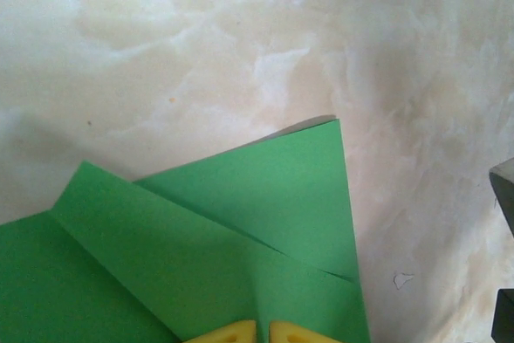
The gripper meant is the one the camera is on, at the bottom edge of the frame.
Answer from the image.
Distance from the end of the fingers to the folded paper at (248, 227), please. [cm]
3.1 centimeters.

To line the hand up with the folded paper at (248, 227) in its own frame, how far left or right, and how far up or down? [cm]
0.4 centimeters left, 2.9 centimeters up.

